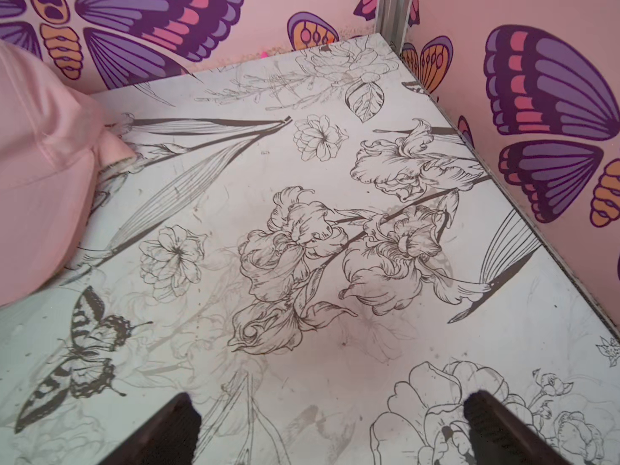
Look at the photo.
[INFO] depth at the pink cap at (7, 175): 20.9 cm
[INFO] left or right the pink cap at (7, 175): Left
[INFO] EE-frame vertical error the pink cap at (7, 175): Up 3.9 cm
